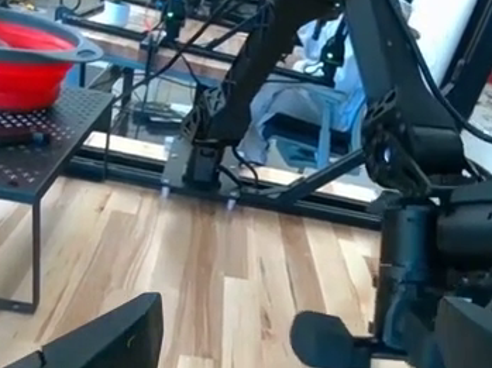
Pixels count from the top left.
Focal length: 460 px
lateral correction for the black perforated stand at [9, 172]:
Left.
